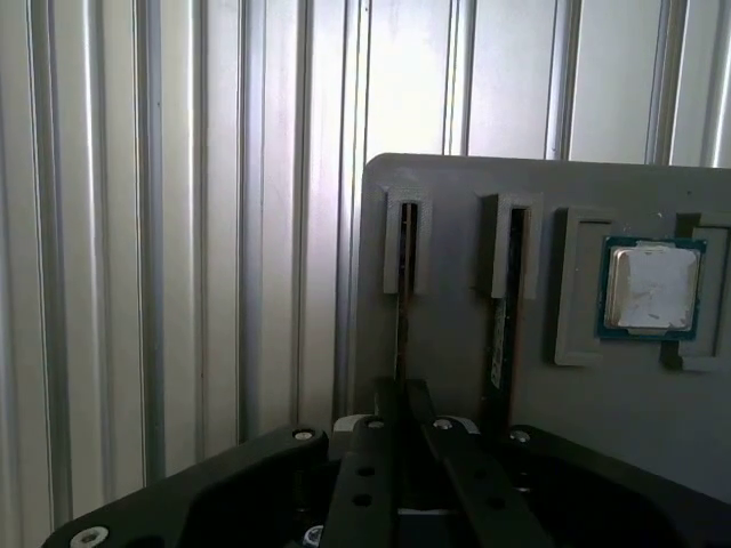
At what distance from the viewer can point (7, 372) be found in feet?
0.602

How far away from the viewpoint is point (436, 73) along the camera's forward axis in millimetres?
168

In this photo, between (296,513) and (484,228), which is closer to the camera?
(296,513)

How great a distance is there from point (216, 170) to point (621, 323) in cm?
16.0

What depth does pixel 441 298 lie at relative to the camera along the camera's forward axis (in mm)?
168

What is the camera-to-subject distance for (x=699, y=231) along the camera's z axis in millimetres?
158

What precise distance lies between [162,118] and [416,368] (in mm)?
136

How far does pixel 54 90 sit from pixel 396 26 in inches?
5.22

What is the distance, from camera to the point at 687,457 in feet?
0.578

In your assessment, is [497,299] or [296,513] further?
[497,299]

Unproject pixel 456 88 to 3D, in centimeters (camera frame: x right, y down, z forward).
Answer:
(3.4, -7.2, 16.9)

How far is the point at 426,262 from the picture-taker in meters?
0.155

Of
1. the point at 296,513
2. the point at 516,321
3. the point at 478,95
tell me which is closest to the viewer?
the point at 296,513

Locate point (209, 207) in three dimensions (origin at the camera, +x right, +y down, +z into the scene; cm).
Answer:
(-6.1, -2.8, 17.5)

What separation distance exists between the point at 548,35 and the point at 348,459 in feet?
0.536

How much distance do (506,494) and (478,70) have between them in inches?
5.77

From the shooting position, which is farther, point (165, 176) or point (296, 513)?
point (165, 176)

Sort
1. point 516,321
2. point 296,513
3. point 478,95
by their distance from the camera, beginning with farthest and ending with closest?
point 478,95 > point 516,321 > point 296,513

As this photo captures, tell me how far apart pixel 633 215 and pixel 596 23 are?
0.239 ft

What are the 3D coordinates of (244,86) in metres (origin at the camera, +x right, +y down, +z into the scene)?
(-0.046, -0.073, 0.170)

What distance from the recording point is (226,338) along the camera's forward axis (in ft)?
0.595

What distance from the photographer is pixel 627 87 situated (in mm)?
168

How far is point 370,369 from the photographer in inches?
6.79
